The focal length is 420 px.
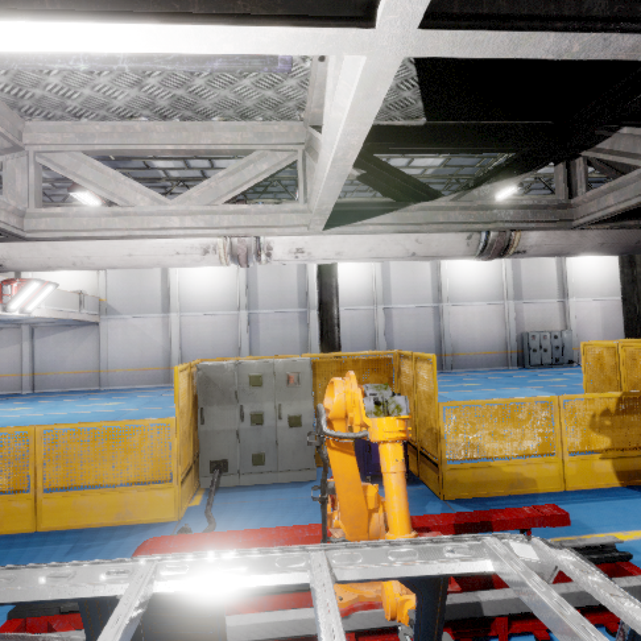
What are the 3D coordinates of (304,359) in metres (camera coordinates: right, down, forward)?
(-0.32, 0.71, 7.76)

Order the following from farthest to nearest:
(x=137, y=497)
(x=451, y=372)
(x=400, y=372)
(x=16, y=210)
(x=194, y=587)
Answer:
(x=451, y=372) → (x=400, y=372) → (x=137, y=497) → (x=16, y=210) → (x=194, y=587)

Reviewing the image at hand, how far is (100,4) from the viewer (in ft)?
3.20

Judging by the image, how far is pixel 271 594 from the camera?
4.02m

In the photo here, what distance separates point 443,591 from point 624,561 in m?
3.96

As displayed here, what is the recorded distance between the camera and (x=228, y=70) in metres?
1.80

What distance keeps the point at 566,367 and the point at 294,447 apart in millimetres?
23577

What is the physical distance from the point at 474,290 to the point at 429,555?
26.1 m

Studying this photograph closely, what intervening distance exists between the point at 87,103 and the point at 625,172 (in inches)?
155

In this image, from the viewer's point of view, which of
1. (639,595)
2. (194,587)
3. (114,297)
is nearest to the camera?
(194,587)

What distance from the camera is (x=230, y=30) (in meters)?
0.98

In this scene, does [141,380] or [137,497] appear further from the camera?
[141,380]

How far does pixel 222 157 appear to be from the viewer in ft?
49.6

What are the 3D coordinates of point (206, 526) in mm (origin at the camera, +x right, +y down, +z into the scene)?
(-1623, 2911, 5968)

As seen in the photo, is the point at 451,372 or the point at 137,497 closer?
the point at 137,497

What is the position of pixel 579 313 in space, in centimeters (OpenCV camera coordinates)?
(1606, -48, 2672)

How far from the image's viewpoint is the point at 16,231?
2664 millimetres

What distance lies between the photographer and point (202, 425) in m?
7.49

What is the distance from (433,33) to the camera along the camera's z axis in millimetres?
1036

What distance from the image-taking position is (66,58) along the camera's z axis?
66.9 inches

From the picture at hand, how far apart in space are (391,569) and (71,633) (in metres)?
3.23

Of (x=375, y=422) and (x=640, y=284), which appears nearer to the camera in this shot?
(x=375, y=422)

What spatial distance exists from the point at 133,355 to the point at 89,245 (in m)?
22.6
